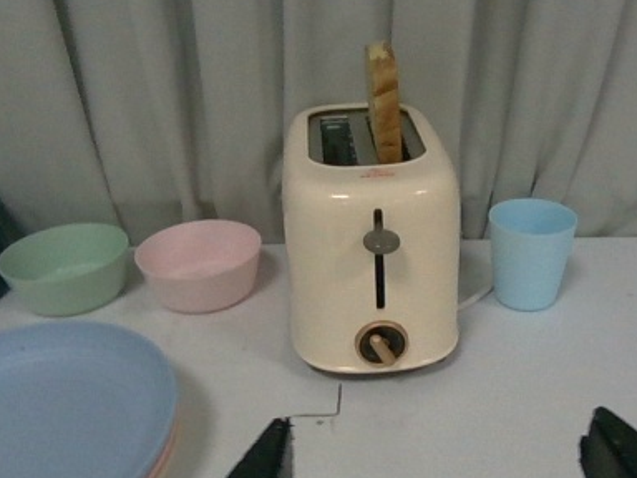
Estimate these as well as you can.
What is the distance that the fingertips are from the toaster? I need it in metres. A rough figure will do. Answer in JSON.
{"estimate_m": 0.35}
